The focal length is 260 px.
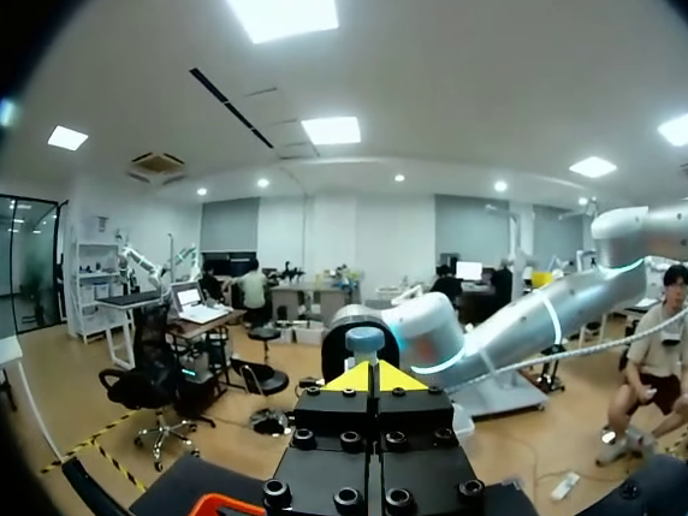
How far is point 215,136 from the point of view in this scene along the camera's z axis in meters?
2.56

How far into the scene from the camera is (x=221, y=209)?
5431 mm

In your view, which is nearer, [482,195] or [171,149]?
[171,149]

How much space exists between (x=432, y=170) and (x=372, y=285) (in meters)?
2.43

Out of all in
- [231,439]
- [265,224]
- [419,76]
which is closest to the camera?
[231,439]

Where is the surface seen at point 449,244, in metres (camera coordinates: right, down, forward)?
(2.114, -0.281, 4.849)

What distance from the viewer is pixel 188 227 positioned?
17.121 feet

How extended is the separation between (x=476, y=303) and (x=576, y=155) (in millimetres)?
3082

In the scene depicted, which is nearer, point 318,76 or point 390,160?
point 318,76

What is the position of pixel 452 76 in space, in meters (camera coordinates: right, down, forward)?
(0.810, -1.472, 1.519)

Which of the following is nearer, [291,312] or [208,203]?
[291,312]

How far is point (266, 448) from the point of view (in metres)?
1.24

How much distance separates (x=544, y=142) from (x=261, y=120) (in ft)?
10.71

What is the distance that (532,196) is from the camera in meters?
4.13

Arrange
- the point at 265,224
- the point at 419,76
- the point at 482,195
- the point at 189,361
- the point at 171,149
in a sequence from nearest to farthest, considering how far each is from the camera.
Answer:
the point at 419,76, the point at 189,361, the point at 171,149, the point at 482,195, the point at 265,224

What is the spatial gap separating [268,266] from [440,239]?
357.6 centimetres

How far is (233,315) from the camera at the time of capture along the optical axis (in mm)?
1866

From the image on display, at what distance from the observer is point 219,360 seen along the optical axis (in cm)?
226.0

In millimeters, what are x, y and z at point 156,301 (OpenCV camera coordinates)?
(-2088, 439, 2240)

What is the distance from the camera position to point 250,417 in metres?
1.56

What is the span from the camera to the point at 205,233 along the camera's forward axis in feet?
17.93

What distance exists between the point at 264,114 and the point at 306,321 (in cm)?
268.4

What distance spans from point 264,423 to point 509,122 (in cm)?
351.1
